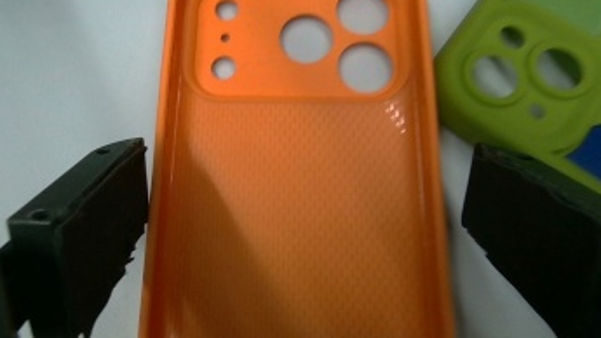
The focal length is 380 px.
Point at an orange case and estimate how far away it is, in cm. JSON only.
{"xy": [297, 251], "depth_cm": 9.3}
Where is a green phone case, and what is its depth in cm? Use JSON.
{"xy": [535, 63], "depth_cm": 10.3}
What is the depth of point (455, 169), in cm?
10.8
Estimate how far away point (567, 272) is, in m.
0.06
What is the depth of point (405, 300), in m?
0.09
